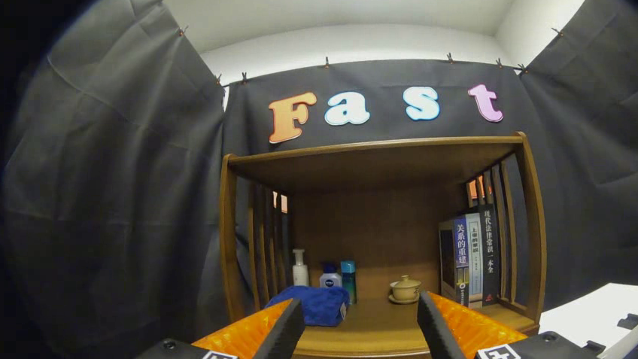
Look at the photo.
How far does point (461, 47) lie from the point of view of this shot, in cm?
Roughly 153.5 centimeters.

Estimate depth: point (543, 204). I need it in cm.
86.0 centimeters or so.

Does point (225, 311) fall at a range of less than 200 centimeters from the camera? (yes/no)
yes

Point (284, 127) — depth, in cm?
Depth: 130.5 centimeters.

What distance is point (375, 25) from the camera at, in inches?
68.9 inches or so.

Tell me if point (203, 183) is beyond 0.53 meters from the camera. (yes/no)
yes

